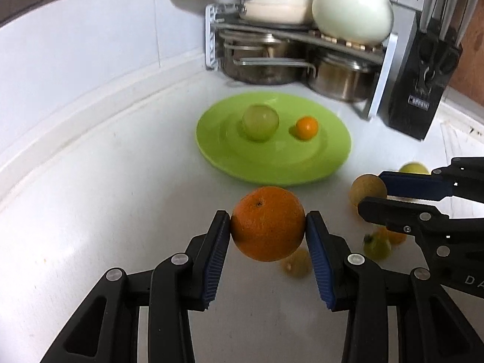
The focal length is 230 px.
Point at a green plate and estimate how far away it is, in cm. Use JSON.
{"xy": [233, 151], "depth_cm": 29.4}
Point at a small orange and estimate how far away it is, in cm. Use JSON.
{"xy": [306, 128], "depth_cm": 31.0}
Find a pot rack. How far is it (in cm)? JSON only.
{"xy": [344, 48], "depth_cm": 33.8}
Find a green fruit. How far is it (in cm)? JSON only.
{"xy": [260, 122], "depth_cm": 29.2}
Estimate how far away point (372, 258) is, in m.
0.18
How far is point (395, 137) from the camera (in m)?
0.37
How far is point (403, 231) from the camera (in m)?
0.11
